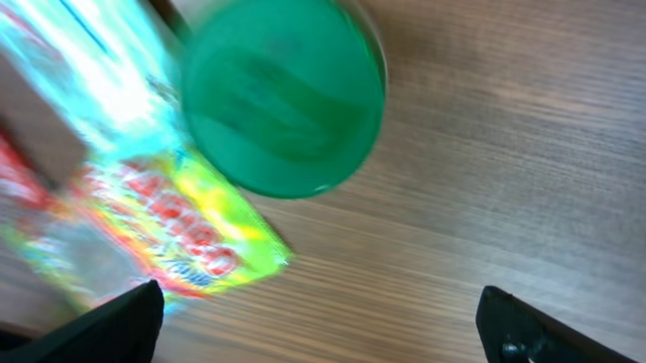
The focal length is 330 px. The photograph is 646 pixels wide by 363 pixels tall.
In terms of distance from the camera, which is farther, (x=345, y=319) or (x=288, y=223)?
(x=345, y=319)

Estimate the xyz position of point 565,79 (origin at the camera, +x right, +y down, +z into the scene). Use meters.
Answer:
(0.118, -0.049, 0.156)

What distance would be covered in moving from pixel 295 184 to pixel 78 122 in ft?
0.473

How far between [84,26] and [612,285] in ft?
1.108

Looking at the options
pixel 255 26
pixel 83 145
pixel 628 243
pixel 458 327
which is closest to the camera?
pixel 255 26

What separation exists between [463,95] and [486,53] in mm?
21

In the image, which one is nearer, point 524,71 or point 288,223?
point 524,71

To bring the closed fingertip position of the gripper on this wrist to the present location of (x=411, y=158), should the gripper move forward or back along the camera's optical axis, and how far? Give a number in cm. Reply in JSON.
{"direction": "forward", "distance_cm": 9.4}

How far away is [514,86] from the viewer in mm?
161

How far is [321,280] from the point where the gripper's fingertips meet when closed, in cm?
15.7

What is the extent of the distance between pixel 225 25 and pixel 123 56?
0.354 feet

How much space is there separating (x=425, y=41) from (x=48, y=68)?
0.193m

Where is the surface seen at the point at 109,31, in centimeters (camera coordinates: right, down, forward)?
(-10.4, -7.4, 16.0)

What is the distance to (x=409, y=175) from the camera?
0.194 m

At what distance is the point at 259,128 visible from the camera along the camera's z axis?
0.339 ft

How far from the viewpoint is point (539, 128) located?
169mm

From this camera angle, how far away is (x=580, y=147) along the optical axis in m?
0.170

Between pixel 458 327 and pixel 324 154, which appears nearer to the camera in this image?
pixel 324 154

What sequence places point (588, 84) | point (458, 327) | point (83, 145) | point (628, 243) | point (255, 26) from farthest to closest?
1. point (458, 327)
2. point (83, 145)
3. point (628, 243)
4. point (588, 84)
5. point (255, 26)

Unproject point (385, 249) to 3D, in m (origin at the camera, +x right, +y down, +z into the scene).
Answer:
(0.044, 0.047, 0.223)

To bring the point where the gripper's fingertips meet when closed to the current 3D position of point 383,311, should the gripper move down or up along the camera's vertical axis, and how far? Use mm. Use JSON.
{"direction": "down", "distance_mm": 66}

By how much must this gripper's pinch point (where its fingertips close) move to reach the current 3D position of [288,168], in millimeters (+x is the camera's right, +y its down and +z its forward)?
(-10, -39, 15)

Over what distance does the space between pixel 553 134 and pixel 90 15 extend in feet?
0.787

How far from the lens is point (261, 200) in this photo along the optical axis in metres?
0.220

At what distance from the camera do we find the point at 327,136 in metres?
0.104

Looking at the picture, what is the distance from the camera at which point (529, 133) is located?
17.1 cm

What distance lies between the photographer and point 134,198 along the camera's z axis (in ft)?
0.680
